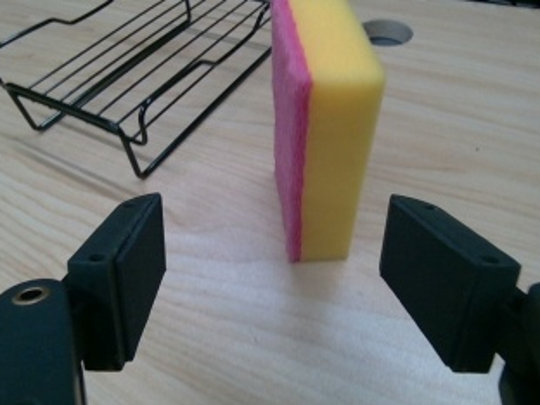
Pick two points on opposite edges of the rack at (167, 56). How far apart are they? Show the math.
Actual size ~ 16.1 cm
Edge pixels: (6, 89), (234, 89)
Apparent size = 234 - 6 = 228 px
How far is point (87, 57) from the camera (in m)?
0.356
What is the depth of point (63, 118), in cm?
29.7
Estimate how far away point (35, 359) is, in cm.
5.0
